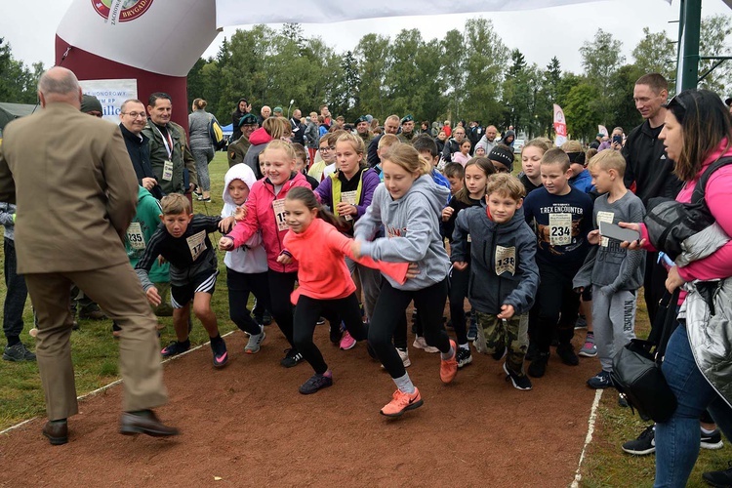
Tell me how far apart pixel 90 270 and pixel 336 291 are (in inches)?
70.1

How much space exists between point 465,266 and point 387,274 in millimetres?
1134

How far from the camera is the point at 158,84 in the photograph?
8.55 metres

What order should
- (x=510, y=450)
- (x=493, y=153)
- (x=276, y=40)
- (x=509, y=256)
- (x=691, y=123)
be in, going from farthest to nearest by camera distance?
(x=276, y=40)
(x=493, y=153)
(x=509, y=256)
(x=510, y=450)
(x=691, y=123)

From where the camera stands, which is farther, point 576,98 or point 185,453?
point 576,98

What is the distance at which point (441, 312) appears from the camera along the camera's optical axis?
15.4 ft

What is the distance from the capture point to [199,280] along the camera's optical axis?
5598 mm

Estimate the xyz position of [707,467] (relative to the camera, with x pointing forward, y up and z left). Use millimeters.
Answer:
(3863, -1367, -2091)

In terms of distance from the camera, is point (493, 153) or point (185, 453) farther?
point (493, 153)

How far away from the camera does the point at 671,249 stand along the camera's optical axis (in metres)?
2.87

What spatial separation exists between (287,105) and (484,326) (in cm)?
7350

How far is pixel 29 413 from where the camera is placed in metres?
4.73

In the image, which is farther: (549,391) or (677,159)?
(549,391)

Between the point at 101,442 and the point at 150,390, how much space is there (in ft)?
2.16

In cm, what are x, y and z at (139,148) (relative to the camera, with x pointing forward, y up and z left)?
(666, 101, 240)

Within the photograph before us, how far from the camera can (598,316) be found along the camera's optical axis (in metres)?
5.01

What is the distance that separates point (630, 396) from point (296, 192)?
2750mm

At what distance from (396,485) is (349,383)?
1709mm

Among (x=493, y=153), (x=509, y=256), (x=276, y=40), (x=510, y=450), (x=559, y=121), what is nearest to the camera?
(x=510, y=450)

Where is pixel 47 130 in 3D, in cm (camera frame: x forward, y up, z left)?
(383, 69, 194)

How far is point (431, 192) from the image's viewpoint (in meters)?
4.52

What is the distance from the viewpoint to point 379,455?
3998 millimetres

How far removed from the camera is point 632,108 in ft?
197
